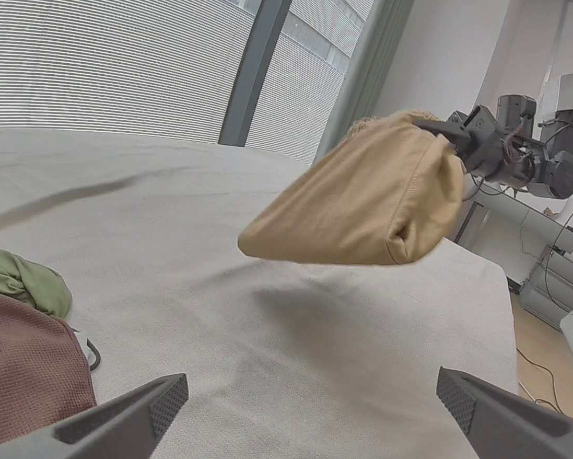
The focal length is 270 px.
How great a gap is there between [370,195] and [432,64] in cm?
227.8

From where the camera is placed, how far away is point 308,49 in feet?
5.04

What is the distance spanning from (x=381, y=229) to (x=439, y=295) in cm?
46.1

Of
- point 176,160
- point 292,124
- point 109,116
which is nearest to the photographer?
point 176,160

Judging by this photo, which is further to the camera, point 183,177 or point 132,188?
point 183,177

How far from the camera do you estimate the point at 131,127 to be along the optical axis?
114.9 cm

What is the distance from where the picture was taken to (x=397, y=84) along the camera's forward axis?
195.5cm

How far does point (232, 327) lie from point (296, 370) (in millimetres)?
89

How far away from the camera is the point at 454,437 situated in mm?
220

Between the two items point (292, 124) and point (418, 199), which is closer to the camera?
point (418, 199)

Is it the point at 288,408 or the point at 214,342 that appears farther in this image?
the point at 214,342

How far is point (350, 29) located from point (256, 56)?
83.4 cm

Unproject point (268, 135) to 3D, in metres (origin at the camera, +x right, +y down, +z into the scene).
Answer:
(-0.120, -0.595, 1.676)

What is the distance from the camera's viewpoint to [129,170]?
0.64 meters

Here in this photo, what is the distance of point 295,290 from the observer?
1.353ft

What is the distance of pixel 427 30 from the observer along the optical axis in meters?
1.73

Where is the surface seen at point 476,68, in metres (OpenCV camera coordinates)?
(1.412, -1.244, 1.586)

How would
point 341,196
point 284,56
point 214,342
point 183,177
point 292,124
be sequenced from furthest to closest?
point 292,124, point 284,56, point 183,177, point 214,342, point 341,196

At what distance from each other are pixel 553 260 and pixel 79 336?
2704 mm

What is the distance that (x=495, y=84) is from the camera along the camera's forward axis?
185.4 centimetres

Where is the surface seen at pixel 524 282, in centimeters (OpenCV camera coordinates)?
(223.7, 48.6, 197.3)

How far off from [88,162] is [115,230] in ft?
1.16

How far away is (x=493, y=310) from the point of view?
1.854 feet
